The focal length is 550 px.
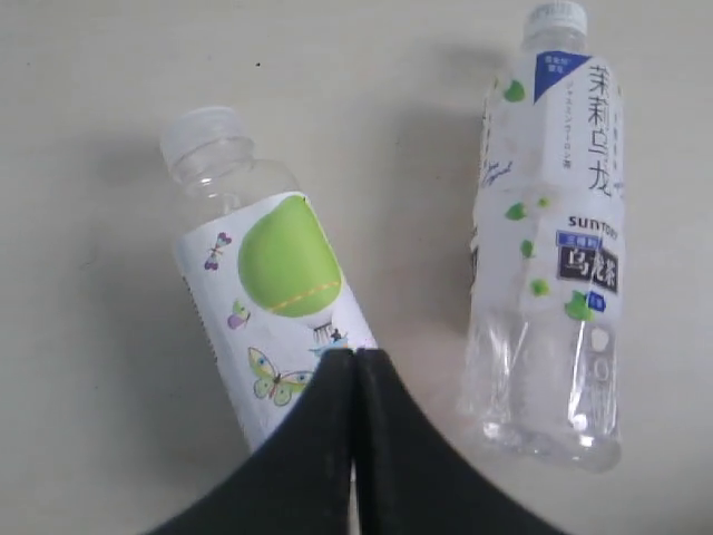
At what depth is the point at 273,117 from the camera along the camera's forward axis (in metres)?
0.29

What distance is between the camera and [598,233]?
0.22 m

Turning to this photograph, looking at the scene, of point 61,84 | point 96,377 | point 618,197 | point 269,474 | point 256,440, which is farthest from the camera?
point 61,84

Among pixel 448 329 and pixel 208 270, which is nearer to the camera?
pixel 208 270

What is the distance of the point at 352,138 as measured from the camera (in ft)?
0.96

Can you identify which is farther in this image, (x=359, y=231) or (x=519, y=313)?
(x=359, y=231)

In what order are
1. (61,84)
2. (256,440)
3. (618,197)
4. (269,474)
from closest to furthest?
(269,474) < (256,440) < (618,197) < (61,84)

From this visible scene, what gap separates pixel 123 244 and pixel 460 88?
0.20 metres

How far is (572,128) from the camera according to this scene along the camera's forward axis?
0.760ft

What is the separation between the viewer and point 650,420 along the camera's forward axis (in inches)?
10.40

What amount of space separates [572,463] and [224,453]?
14.9cm

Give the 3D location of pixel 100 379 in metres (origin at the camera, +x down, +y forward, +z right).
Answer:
(0.064, 0.259, -0.119)

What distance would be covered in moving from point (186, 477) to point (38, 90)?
213 mm

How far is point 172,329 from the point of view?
26.5cm

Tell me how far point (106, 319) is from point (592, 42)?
29.8cm

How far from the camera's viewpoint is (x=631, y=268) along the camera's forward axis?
0.28m

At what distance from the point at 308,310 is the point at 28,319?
14.9 cm

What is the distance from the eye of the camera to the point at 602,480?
0.26m

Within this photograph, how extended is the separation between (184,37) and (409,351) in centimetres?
20.9

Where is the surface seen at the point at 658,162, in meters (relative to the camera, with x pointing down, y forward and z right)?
(-0.043, 0.296, 0.163)

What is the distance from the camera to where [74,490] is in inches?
9.70

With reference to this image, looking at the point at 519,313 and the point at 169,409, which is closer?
the point at 519,313

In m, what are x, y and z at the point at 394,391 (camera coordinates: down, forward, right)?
(0.026, 0.095, 0.007)
